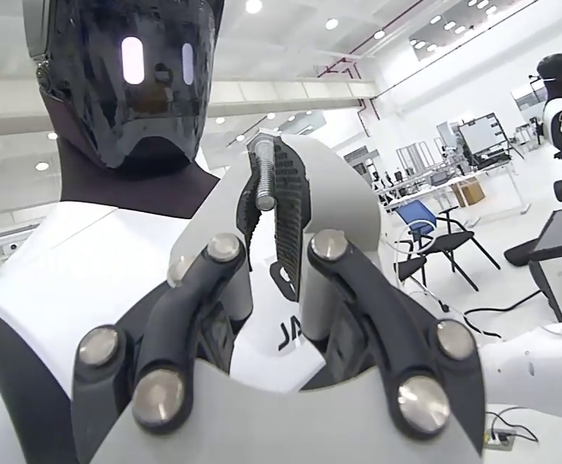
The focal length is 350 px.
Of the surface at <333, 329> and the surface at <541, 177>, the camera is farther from the surface at <541, 177>.
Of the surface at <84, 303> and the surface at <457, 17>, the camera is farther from the surface at <457, 17>.
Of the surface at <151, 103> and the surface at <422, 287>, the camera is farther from the surface at <422, 287>.
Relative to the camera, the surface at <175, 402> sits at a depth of 6.2 cm.
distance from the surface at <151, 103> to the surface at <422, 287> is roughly 285.1 cm
